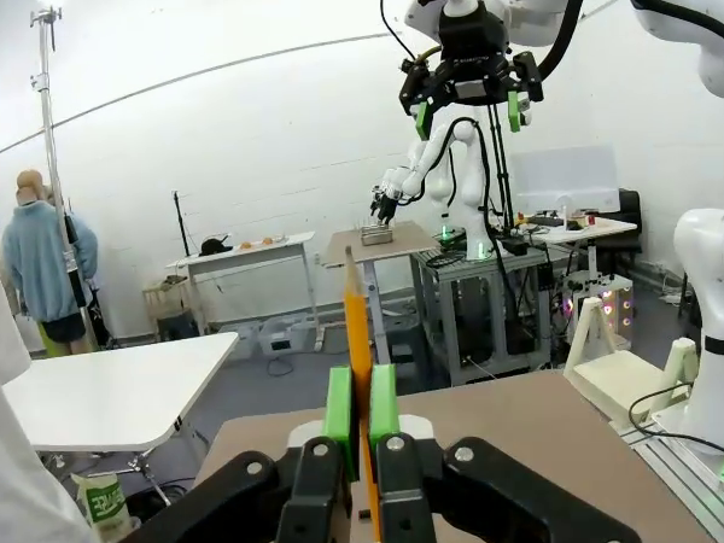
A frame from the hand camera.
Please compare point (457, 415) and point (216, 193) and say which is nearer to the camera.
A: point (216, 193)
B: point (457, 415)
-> B
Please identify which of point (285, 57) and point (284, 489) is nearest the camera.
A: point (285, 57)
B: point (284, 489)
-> B
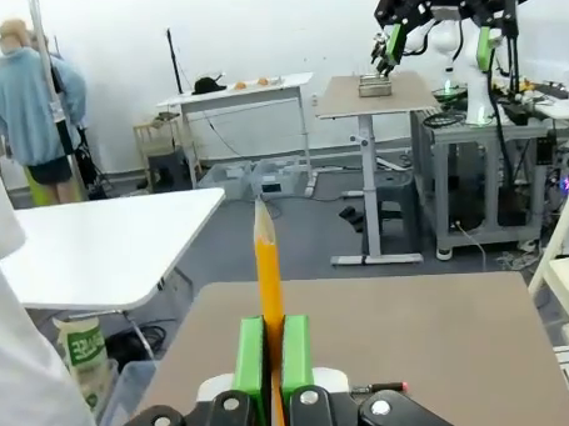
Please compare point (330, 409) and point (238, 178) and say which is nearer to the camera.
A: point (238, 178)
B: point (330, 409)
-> B
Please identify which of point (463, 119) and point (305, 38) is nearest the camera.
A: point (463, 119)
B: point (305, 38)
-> A
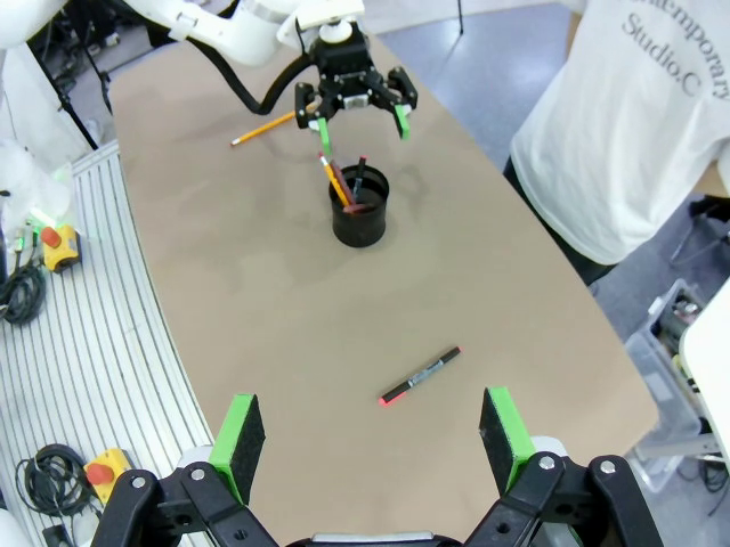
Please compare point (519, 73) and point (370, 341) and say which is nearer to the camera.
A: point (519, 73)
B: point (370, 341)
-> B
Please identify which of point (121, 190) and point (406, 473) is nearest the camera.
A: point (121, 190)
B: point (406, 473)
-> B
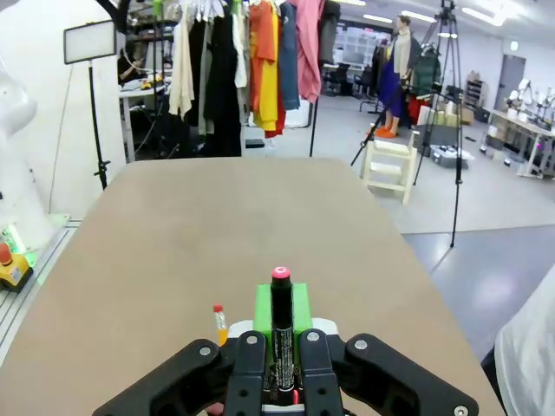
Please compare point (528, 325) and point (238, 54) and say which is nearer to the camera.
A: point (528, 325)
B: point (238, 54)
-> A
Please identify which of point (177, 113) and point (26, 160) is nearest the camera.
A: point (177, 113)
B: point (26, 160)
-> B
